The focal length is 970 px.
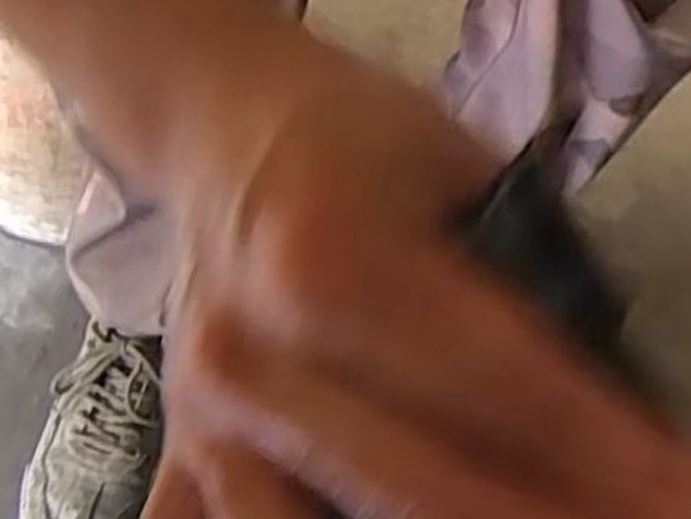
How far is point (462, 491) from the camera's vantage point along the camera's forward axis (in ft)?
0.529

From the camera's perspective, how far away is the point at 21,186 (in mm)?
714

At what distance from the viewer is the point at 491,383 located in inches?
6.35

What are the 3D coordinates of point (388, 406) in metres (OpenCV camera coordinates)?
(0.007, 0.025, 0.162)

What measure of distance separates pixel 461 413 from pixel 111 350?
500 millimetres

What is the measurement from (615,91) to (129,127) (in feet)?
1.225

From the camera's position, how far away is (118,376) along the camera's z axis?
2.056ft

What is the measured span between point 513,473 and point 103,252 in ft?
1.543

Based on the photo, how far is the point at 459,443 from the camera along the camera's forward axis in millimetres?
160

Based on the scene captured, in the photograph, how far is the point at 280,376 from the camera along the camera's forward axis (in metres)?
0.168

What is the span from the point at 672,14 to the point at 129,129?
15.72 inches

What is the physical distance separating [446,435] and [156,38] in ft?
0.397

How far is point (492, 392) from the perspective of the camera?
16.1cm

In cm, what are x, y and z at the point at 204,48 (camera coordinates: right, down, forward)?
(-3.2, -4.7, 22.0)

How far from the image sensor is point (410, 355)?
0.160 metres

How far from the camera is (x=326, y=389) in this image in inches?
6.51

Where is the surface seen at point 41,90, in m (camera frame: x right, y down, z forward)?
(-0.200, -0.111, 0.625)
